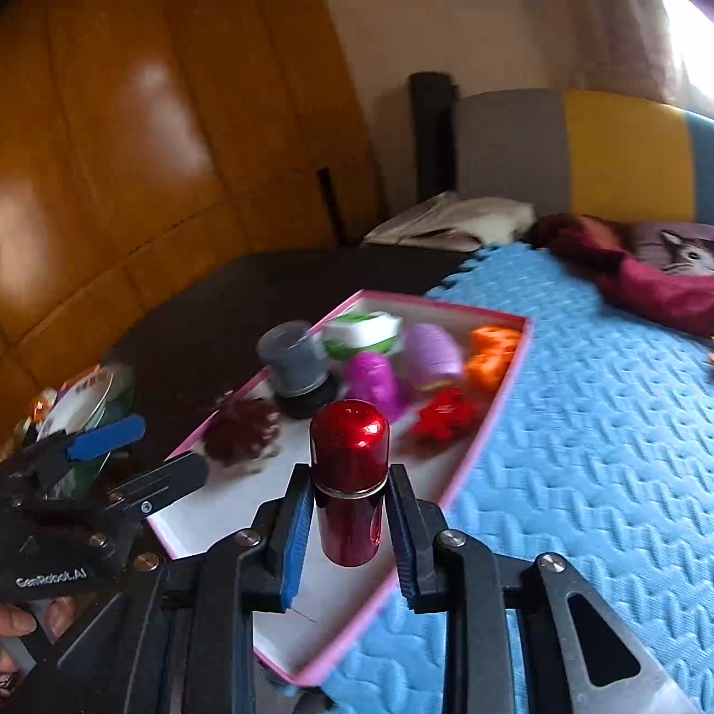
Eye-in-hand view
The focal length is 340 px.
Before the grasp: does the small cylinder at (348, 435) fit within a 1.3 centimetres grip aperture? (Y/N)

N

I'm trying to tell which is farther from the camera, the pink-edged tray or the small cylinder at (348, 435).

The pink-edged tray

